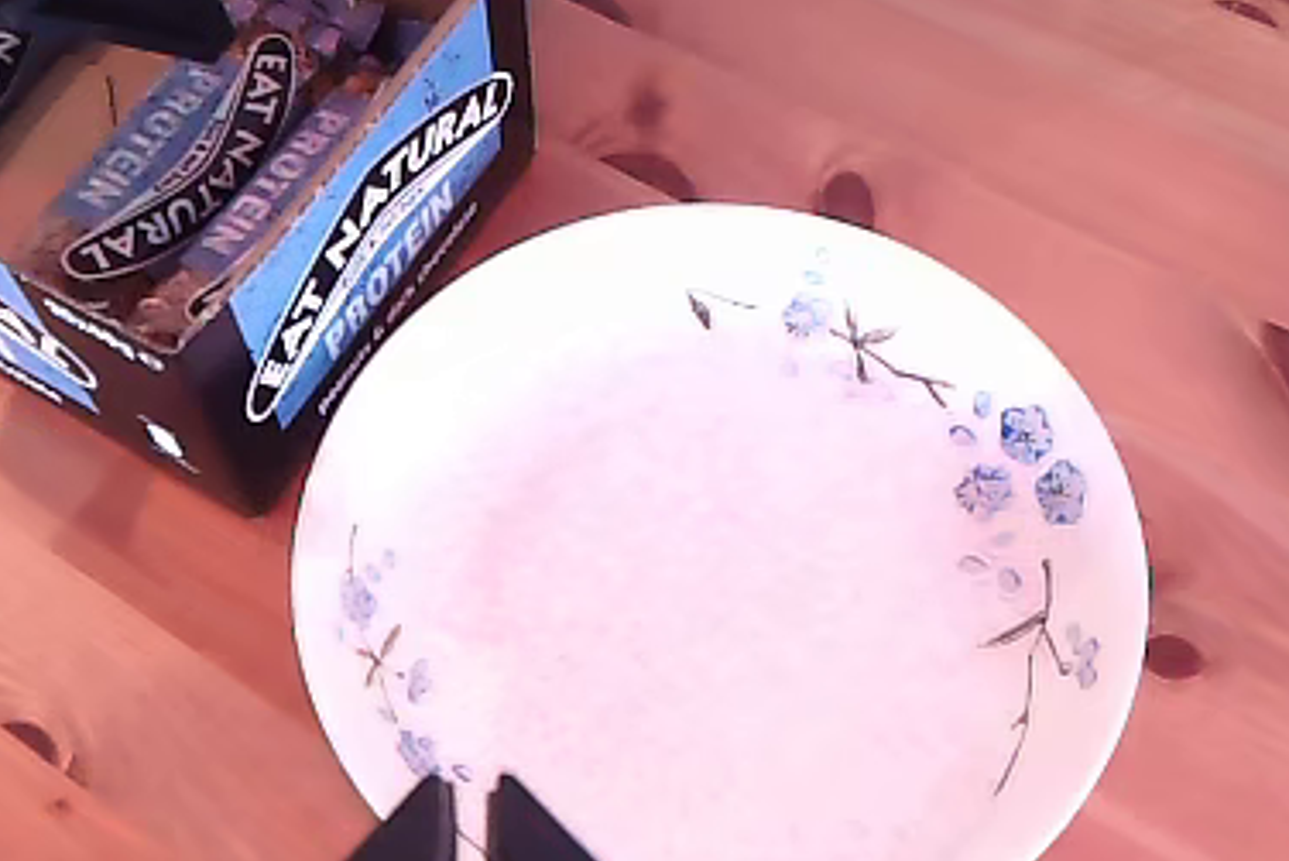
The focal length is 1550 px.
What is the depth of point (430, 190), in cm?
39.6
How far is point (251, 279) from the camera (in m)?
0.338
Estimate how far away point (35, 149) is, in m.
0.477
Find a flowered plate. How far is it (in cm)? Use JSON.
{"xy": [714, 523], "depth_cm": 39.1}
